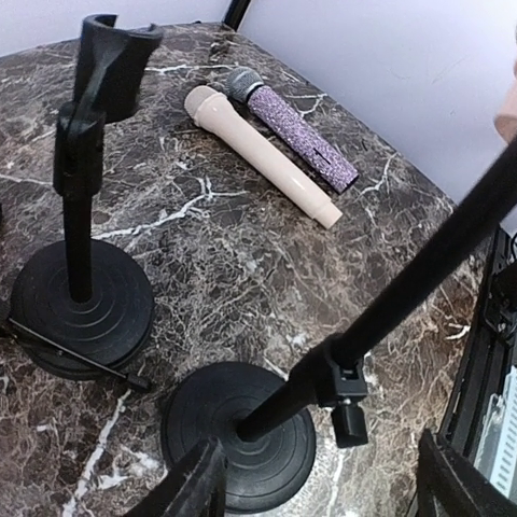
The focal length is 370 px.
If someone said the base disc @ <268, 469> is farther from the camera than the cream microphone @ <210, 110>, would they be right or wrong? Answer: Wrong.
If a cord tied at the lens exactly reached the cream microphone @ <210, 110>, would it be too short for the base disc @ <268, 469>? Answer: No.
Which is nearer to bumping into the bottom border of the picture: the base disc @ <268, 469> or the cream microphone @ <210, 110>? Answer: The base disc.
